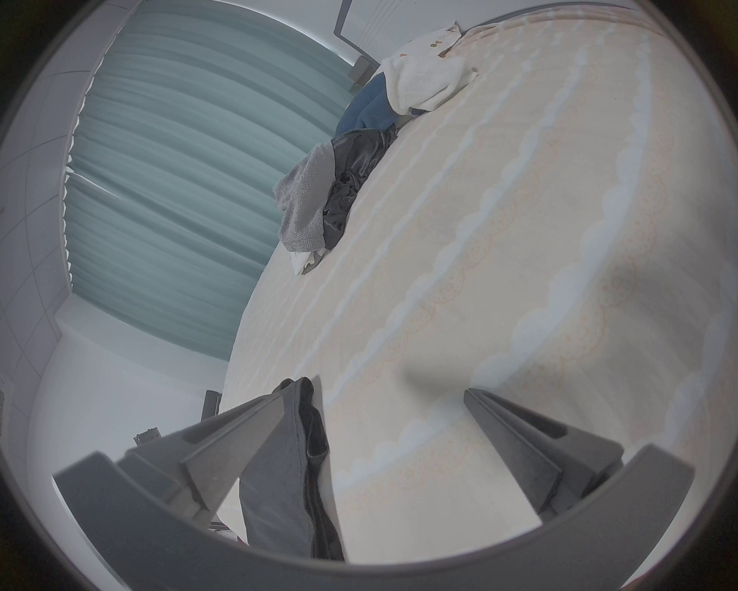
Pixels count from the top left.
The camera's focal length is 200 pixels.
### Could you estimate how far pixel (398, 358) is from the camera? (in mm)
136mm.

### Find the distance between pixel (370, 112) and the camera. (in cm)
Around 28.4cm.

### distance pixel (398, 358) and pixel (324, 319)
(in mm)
About 137mm apart.

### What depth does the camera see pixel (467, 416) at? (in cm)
About 8.5cm.

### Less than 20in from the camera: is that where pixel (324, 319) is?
Yes.

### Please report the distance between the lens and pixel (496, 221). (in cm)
About 11.2cm.

